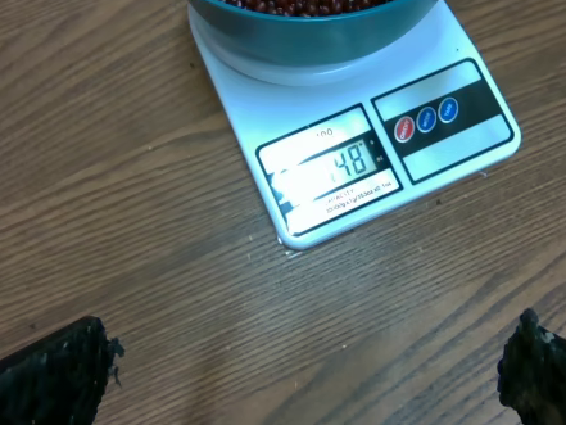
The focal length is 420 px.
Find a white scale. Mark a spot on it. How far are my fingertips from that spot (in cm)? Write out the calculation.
Where the fingertips would meet: at (311, 342), depth ≈ 9.5 cm
White scale: at (362, 131), depth ≈ 23.8 cm
Ahead = object depth − fingertip depth = 23.8 − 9.5 = 14.3 cm
Right of the fingertips ≈ 2.8 cm
Down from the fingertips ≈ -7.0 cm
Distance = √(ahead² + right² + down²) = √(14.3² + 2.8² + (-7.0)²) = 16.2 cm
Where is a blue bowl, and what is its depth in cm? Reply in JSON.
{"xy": [283, 40], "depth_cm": 18.1}
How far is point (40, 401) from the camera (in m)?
0.074
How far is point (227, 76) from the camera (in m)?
0.248
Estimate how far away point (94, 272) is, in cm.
24.0
